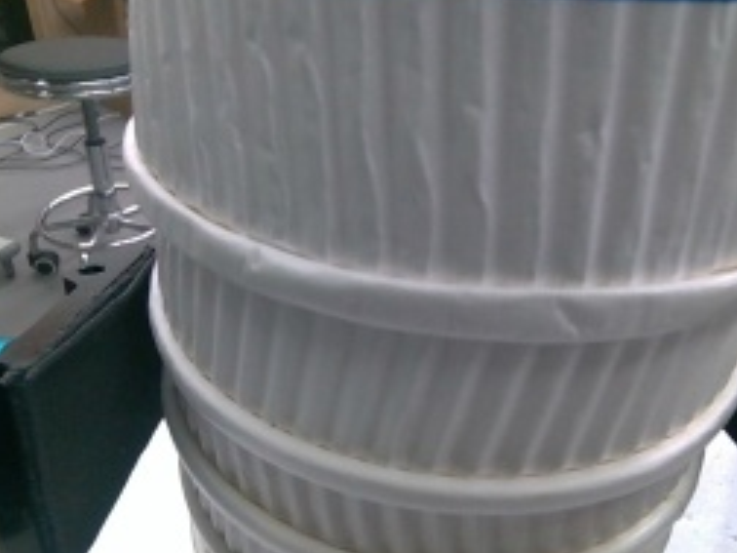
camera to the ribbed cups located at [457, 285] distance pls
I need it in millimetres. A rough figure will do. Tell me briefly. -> Roughly 43 millimeters from the viewpoint.
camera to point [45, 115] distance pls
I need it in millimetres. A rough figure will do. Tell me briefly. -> Roughly 2417 millimeters from the viewpoint.
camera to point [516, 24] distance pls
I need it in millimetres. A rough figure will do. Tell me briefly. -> Roughly 36 millimeters from the viewpoint.
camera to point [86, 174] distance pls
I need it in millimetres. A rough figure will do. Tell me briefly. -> Roughly 2008 millimeters from the viewpoint.
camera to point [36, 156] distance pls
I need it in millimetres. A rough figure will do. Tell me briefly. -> Roughly 2110 millimeters from the viewpoint.
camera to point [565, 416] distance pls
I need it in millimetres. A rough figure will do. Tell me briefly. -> Roughly 49 millimeters from the viewpoint.
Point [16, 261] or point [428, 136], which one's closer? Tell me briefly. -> Point [428, 136], it seems.
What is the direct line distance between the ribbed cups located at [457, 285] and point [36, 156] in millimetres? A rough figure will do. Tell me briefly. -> Around 2379 millimeters.
